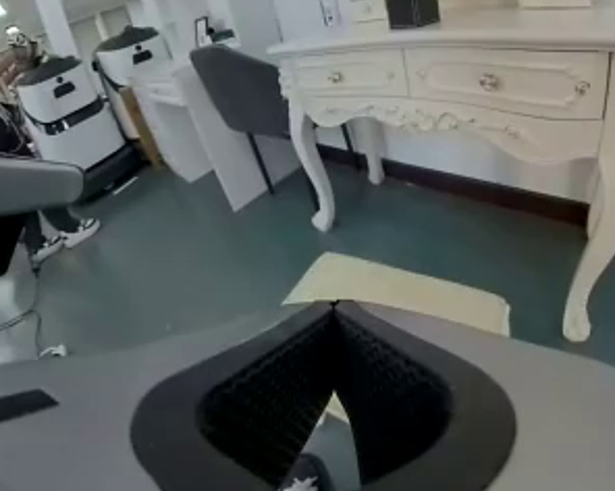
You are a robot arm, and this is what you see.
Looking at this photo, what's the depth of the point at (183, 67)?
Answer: 108.5 cm
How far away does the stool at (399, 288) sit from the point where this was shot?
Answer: 52.7 cm
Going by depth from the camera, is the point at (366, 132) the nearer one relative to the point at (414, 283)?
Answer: no
